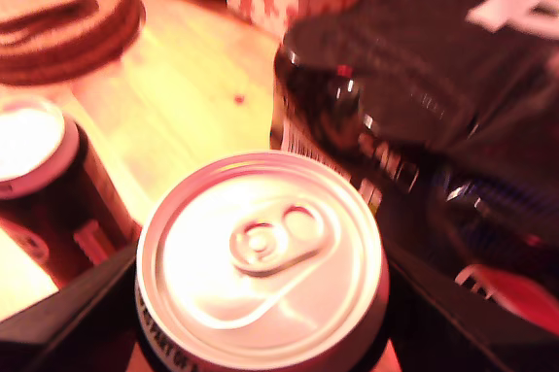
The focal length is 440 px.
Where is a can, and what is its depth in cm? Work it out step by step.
Position in the image: (262, 279)
Edge pixels: (137, 269), (387, 269)
Apparent size = 387 - 137 = 250 px
Real size ≈ 5.5 cm
Depth = focal length * real size / apparent size = 440 * 5.5 / 250 = 9.7 cm
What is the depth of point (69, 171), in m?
0.228
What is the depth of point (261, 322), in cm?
8.8
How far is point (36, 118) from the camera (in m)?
0.234
